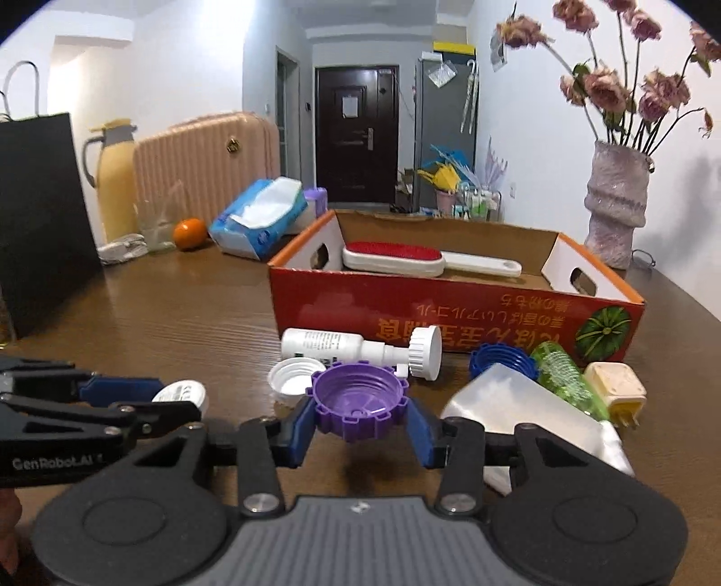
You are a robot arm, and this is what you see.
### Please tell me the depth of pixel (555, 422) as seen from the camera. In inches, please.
6.0 in.

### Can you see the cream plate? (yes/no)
No.

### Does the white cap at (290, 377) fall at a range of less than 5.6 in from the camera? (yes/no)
No.

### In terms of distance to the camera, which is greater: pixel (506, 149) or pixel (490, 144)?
Farther: pixel (490, 144)

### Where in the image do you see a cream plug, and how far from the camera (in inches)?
(615, 388), 7.2 in

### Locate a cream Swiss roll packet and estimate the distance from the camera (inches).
There isn't a cream Swiss roll packet in this view.

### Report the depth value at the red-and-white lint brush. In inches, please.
15.7 in from the camera.

